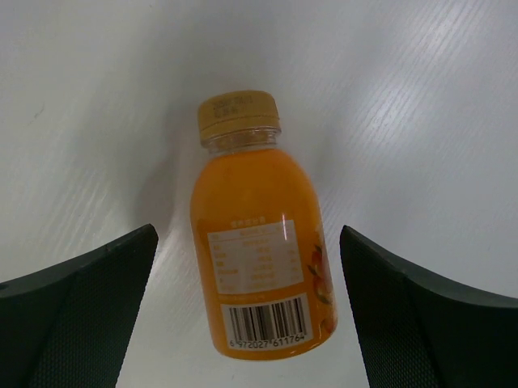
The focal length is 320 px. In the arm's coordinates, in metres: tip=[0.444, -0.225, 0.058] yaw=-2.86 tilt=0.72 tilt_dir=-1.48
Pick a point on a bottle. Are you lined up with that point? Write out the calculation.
Bottle: at (256, 222)
Going straight down, the gripper lands at: (246, 232)
Offset right in the picture: about 0.002 m
Offset up in the picture: about 0.009 m
Picture right, in the arm's axes = (cos(yaw), sin(yaw)) = (cos(-2.86), sin(-2.86)) = (-0.961, -0.278)
Picture up, in the arm's axes = (-sin(yaw), cos(yaw)) = (0.278, -0.961)
Move = offset right * picture right + offset up * picture up = 0.002 * (-0.961, -0.278) + 0.009 * (0.278, -0.961) = (0.001, -0.009) m
New position = tip + move = (0.444, -0.225) + (0.001, -0.009) = (0.445, -0.234) m
Distance to move = sqrt(0.001^2 + (-0.009)^2) = 0.009 m
Lined up (within 0.02 m)? 0.009 < 0.02, so yes
